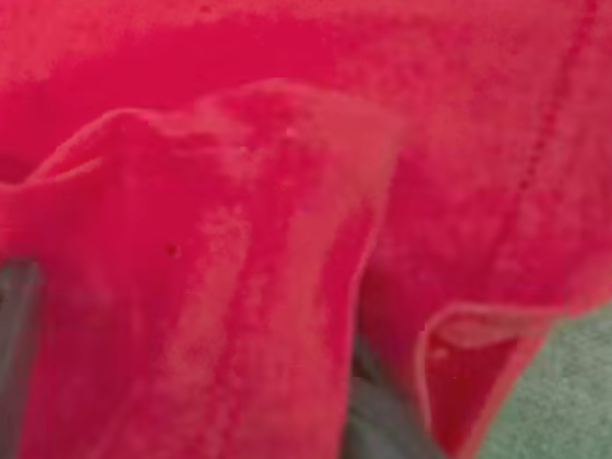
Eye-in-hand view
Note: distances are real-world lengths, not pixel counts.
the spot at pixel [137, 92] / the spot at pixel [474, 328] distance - 60 millimetres
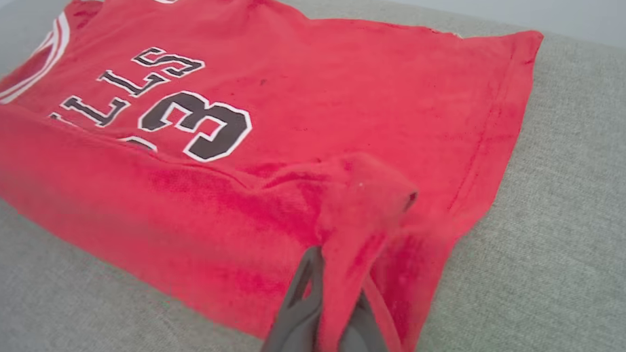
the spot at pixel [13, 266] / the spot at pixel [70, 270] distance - 47 millimetres
